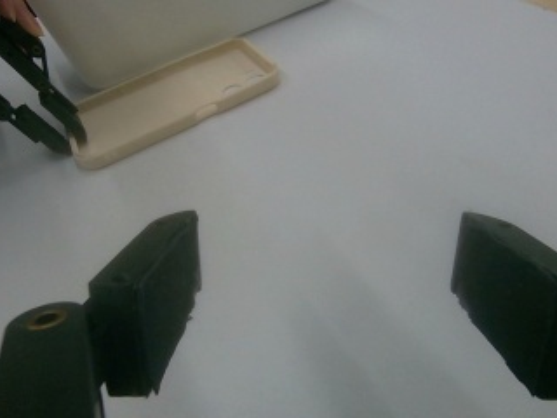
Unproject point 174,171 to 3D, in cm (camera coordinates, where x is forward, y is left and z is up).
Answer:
(26.1, 7.0, 2.6)

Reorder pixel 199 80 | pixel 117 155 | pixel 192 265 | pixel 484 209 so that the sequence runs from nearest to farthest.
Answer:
pixel 192 265 < pixel 484 209 < pixel 117 155 < pixel 199 80

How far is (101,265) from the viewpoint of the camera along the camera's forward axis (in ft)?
0.726

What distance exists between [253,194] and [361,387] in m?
0.126

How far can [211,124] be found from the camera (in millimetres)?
286

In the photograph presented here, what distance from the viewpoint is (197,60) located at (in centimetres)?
34.4

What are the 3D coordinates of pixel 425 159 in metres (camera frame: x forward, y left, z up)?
(0.235, -0.093, 0.031)

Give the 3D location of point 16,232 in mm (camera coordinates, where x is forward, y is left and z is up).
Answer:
(248, 168, -15)

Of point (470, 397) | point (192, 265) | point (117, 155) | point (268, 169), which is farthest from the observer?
point (117, 155)

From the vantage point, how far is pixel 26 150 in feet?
0.986

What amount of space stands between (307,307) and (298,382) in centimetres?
3.5

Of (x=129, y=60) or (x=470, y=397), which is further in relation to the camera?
(x=129, y=60)

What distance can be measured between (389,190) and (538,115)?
0.391 ft

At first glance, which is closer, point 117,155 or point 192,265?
point 192,265

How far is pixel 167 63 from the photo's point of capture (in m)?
0.339

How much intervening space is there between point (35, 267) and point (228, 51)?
0.773ft

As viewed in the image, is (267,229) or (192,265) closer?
(192,265)

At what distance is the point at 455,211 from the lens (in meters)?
0.207

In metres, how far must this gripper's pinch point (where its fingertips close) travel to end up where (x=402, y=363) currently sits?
0.091

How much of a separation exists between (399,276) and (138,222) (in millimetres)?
158

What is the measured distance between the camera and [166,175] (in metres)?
0.260

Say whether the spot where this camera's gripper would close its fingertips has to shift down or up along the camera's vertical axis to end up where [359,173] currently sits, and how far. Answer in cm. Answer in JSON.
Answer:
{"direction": "up", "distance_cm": 2.9}

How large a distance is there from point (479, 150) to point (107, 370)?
0.774ft

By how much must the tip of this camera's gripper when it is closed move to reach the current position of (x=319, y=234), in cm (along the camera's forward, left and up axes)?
(10.0, -1.0, -0.8)

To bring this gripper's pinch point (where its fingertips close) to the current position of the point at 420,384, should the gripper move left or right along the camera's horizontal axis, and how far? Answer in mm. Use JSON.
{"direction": "right", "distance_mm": 47}

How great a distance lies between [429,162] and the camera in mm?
232

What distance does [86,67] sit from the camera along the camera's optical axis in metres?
0.316
